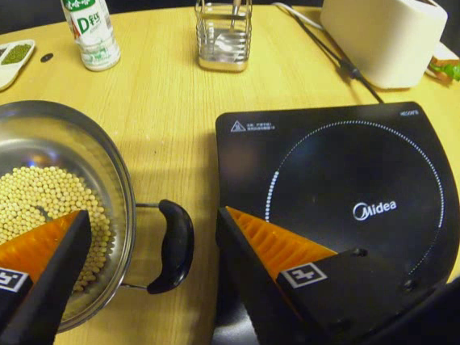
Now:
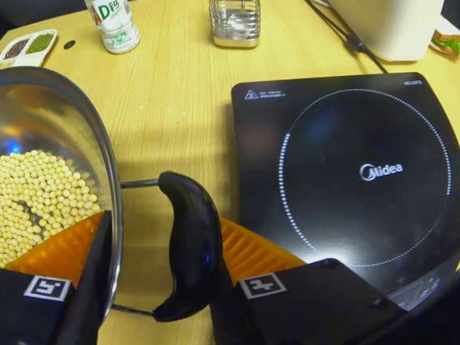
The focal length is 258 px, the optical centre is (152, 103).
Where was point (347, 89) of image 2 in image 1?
[341, 121]
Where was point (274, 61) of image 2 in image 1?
[262, 86]
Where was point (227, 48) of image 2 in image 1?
[212, 71]
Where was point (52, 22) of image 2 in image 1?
[31, 32]
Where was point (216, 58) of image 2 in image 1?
[201, 81]
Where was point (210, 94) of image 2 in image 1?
[192, 122]
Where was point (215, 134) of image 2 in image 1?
[196, 165]
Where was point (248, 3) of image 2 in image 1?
[239, 23]
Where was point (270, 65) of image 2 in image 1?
[258, 90]
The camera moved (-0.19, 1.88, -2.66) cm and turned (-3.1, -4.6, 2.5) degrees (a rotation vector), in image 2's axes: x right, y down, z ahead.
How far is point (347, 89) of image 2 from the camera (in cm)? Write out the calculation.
Same point in image 1: (341, 121)
Lens distortion: too large to triangulate
Depth by eye ≈ 23.0 cm
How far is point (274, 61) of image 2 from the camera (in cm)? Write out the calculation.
Same point in image 1: (262, 86)
Lens distortion: too large to triangulate
Depth by eye ≈ 36.3 cm
